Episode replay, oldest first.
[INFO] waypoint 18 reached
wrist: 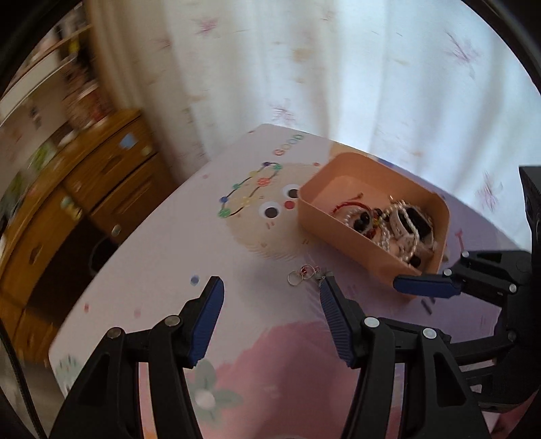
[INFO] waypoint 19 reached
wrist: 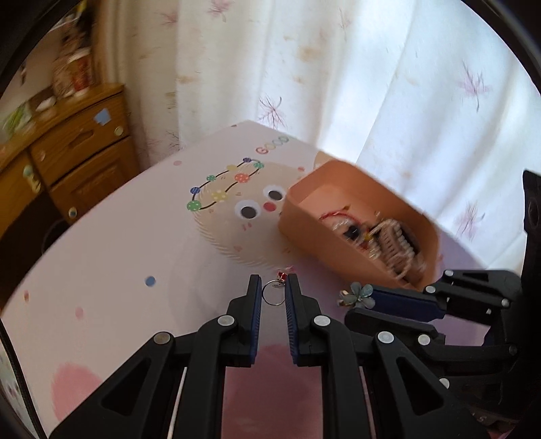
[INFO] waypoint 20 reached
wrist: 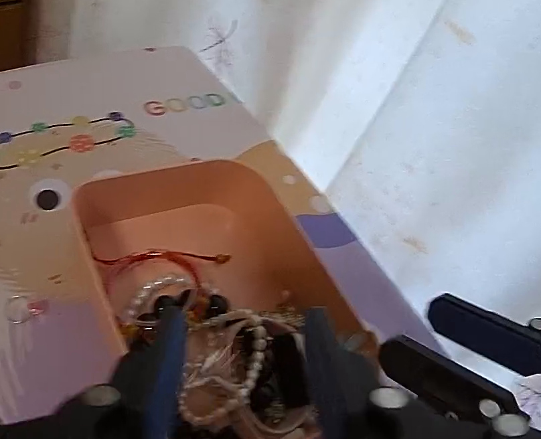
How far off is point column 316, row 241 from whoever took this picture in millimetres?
Around 322 millimetres.
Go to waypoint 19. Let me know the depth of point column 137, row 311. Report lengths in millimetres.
I'd estimate 145 millimetres.
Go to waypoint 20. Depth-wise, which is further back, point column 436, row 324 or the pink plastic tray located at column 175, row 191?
That would be the pink plastic tray located at column 175, row 191.
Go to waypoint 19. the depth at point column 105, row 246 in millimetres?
It's about 175 millimetres away.
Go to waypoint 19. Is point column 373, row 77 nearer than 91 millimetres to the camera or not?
no
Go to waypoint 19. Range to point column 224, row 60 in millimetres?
The camera is 297 millimetres from point column 224, row 60.
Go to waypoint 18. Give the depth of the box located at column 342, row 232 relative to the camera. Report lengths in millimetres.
The box located at column 342, row 232 sits about 205 millimetres away.
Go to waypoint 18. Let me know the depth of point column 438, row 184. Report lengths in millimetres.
That's 273 millimetres.
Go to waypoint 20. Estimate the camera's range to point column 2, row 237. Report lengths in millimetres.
Close to 221 millimetres.
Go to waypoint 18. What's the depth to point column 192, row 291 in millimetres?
The camera is 218 millimetres from point column 192, row 291.
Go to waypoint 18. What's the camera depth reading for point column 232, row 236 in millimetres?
The camera is 257 millimetres from point column 232, row 236.
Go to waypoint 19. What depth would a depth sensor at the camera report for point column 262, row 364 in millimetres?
Its depth is about 140 millimetres.
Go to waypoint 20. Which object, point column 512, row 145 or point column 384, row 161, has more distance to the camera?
Point column 384, row 161 sits farther back.
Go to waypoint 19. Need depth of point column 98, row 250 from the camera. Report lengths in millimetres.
Point column 98, row 250 sits about 169 millimetres away.
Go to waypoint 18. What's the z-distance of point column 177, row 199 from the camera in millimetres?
Roughly 306 millimetres from the viewpoint.
